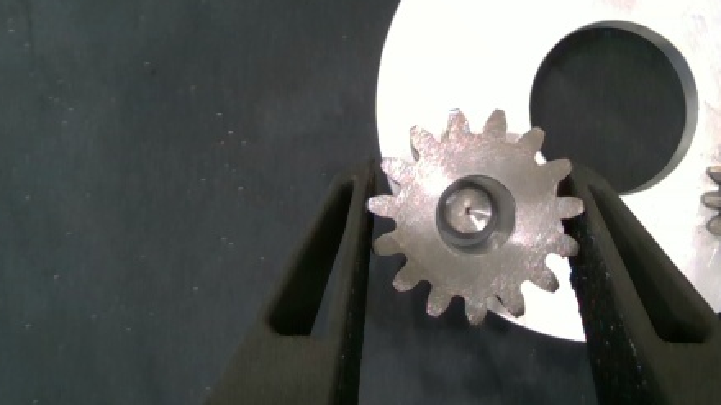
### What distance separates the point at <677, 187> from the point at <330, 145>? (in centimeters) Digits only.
10.6

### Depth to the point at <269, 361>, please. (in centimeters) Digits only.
7.5

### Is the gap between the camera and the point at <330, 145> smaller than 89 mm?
no

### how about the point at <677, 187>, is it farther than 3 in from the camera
yes

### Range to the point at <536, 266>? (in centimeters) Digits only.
10.2

